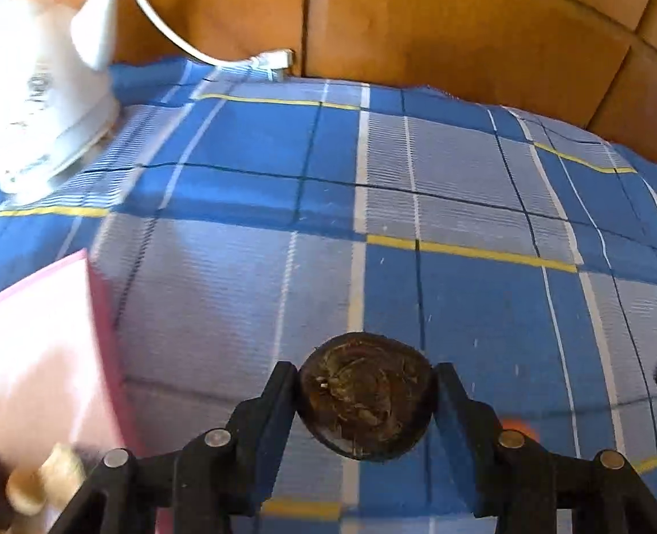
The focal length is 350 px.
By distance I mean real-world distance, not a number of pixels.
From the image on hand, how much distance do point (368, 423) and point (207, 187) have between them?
19.6cm

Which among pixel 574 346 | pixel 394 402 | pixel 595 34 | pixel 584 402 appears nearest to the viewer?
pixel 394 402

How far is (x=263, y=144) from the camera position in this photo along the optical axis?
26.6cm

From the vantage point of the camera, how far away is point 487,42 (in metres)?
0.30

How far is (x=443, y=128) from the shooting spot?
301 millimetres

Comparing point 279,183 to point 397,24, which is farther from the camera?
point 397,24

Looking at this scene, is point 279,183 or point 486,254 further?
point 279,183

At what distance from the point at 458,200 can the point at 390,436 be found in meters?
0.20

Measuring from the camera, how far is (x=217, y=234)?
0.21 metres

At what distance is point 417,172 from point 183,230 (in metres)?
0.18

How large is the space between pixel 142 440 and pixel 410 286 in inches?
6.71

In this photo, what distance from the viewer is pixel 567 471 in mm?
56

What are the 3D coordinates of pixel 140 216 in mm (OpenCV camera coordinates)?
(-130, -35, 216)

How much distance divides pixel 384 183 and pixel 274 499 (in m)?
0.21

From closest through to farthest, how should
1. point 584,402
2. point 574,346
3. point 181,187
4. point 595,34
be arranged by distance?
point 584,402, point 574,346, point 181,187, point 595,34

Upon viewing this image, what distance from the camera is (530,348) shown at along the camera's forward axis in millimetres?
184

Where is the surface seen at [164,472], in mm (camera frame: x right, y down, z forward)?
(-39, 47, 65)

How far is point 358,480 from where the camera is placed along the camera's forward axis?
140 mm

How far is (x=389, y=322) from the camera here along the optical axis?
0.623 feet

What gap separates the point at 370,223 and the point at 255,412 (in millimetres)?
164

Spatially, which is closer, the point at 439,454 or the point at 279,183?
the point at 439,454

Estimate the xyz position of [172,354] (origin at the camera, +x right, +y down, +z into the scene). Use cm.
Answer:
(-8.3, 4.5, 16.8)

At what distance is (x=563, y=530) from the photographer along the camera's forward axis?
0.12 metres
